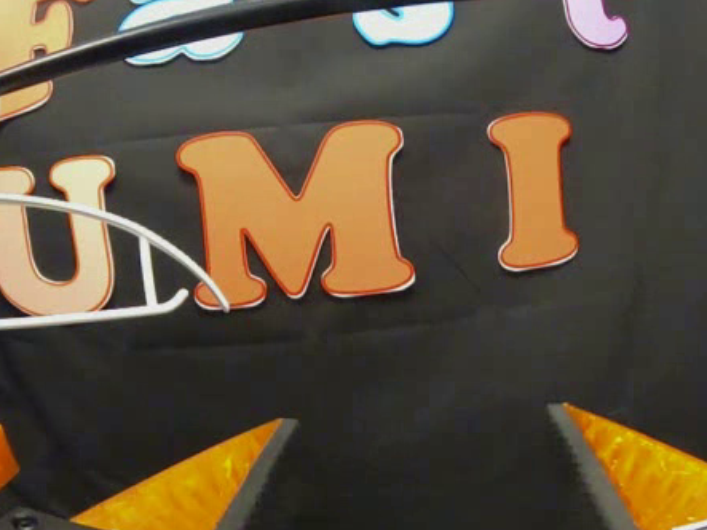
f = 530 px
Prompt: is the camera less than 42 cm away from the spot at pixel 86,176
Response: No

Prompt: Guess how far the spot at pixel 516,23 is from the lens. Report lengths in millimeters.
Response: 818 mm

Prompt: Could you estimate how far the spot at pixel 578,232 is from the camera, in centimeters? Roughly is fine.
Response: 87 cm

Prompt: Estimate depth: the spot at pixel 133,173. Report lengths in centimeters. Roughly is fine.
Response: 81 cm

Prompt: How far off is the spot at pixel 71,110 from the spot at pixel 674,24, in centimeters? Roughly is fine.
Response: 125 cm

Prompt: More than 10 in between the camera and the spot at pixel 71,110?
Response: Yes

